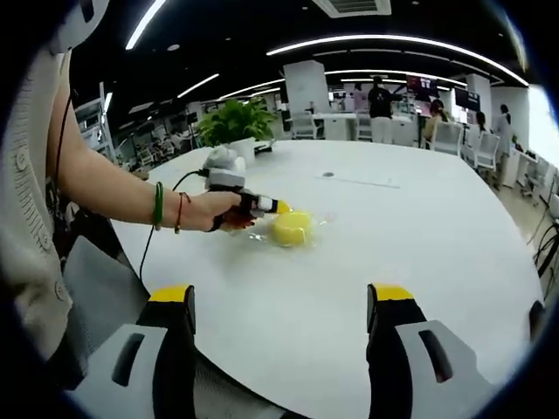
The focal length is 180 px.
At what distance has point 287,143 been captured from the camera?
3.893 ft

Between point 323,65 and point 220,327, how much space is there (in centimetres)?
665.4

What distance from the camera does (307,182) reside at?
1.933ft

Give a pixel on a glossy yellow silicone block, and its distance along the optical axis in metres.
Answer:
(292, 228), 0.337 metres

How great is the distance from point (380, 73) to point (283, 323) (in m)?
6.654

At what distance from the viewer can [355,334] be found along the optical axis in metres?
0.176

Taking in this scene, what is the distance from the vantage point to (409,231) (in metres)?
0.310

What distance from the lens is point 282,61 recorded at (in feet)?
14.315

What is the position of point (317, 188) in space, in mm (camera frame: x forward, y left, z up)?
(539, -109, 54)

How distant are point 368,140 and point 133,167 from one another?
6298 mm

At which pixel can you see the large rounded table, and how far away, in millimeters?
(419, 244), 273 millimeters

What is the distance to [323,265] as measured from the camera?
289 mm

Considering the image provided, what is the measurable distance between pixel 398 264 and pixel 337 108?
5834mm

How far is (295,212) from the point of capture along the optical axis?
0.371 m

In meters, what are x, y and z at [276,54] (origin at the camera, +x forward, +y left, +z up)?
(3.734, 0.116, 4.107)

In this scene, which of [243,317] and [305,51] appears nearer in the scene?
[243,317]

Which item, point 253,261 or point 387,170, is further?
point 387,170

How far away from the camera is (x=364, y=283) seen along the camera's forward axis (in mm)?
242

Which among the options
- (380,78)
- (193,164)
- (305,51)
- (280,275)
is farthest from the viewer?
(305,51)

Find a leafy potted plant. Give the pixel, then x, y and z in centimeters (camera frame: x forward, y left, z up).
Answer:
(236, 127), at (73.4, 19.3, 34.5)
